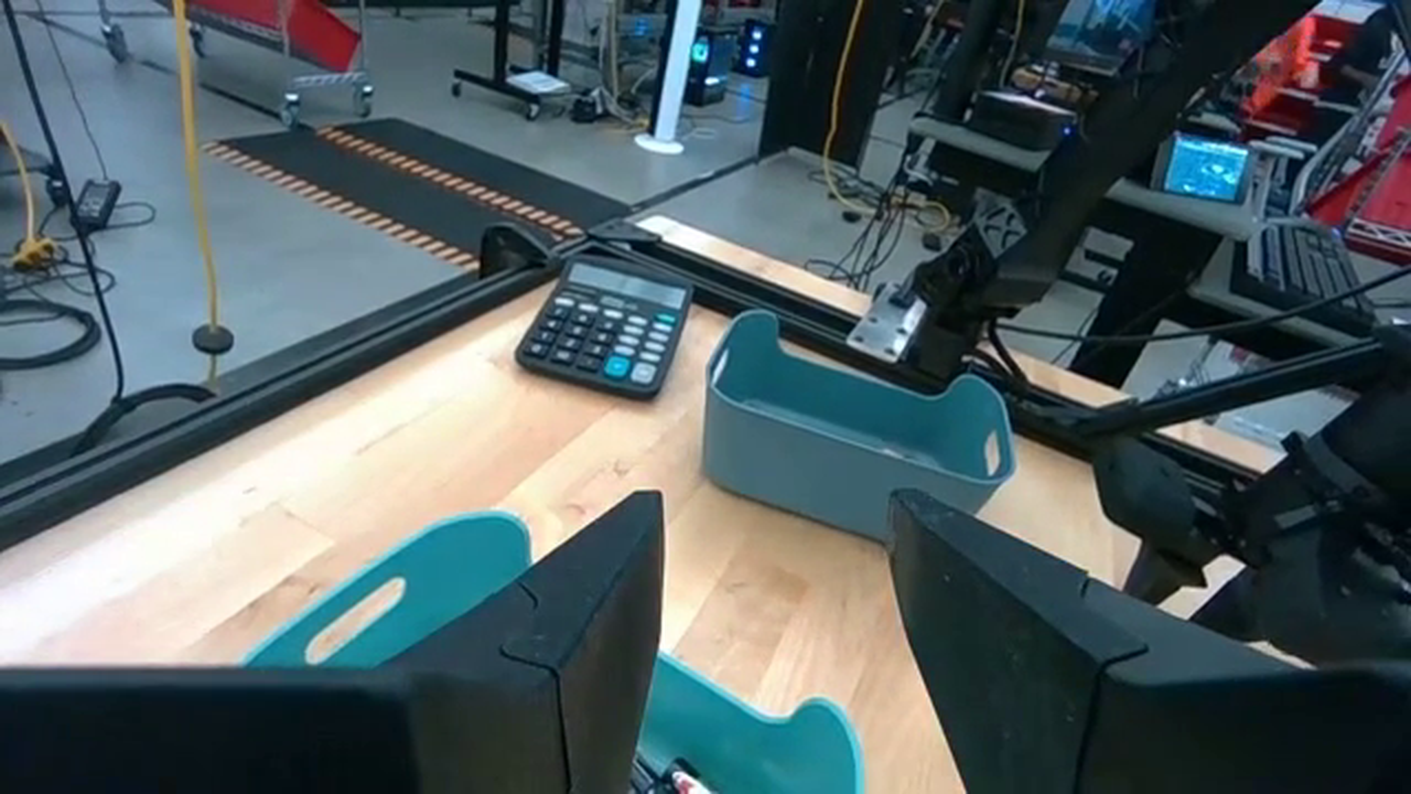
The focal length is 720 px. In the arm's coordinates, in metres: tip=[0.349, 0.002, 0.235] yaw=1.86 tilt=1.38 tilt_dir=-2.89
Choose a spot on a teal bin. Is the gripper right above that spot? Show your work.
Teal bin: pixel (825, 440)
Spot straight below the gripper: below the image
Gap right in the image ≈ 0.093 m
Gap up in the image ≈ 0.275 m
Image right, in the arm's axes = (cos(yaw), sin(yaw)) = (cos(1.86), sin(1.86)) = (-0.285, 0.958)
Image up, in the arm's axes = (-sin(yaw), cos(yaw)) = (-0.958, -0.285)
Move = gap right × image right + gap up × image up = 0.093 × (-0.285, 0.958) + 0.275 × (-0.958, -0.285) = (-0.290, 0.011) m
Goal = tip + move = (0.349, 0.002) + (-0.290, 0.011) = (0.059, 0.013) m
Length of the move = √((-0.290)² + 0.011²) = 0.290 m
Lined up (within 0.02 m)? 0.290 ≥ 0.02, so no
